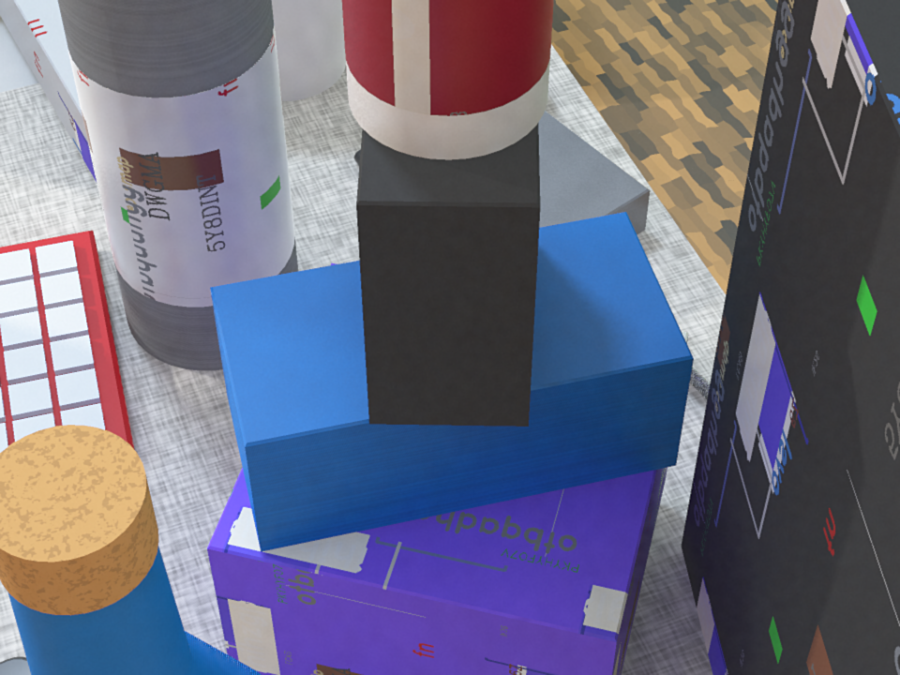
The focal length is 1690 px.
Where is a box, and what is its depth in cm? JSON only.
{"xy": [449, 283], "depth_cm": 44.9}
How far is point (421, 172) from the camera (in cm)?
43.4
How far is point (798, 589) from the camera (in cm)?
48.9
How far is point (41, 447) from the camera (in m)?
0.305
